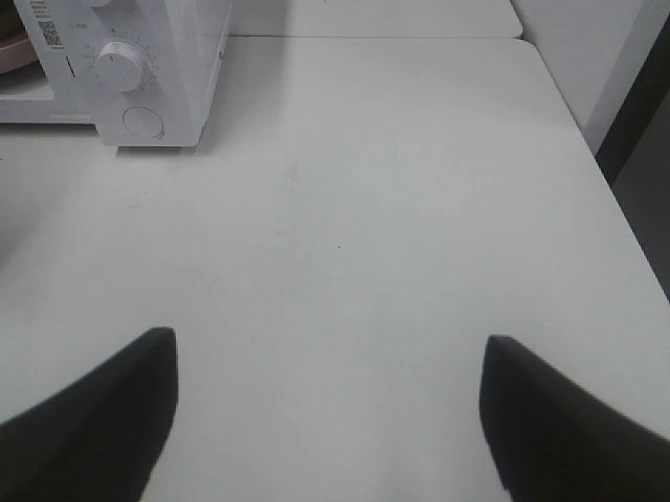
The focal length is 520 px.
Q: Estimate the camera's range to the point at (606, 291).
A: 0.415 meters.
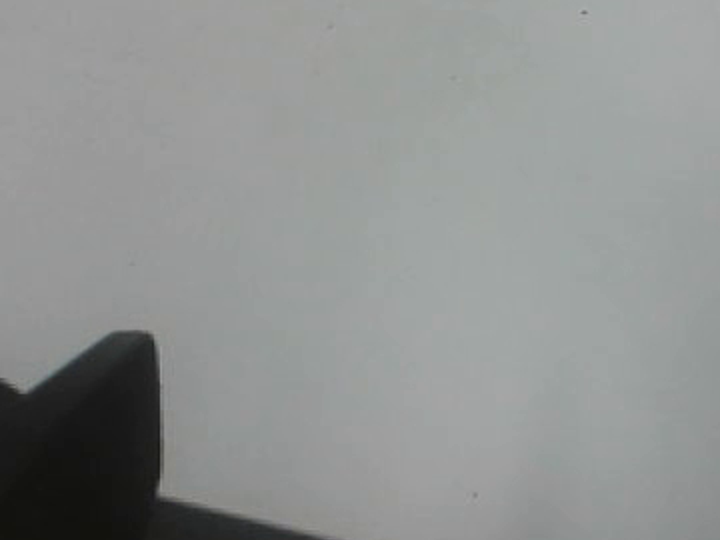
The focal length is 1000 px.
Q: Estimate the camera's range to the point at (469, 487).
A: 0.340 meters.
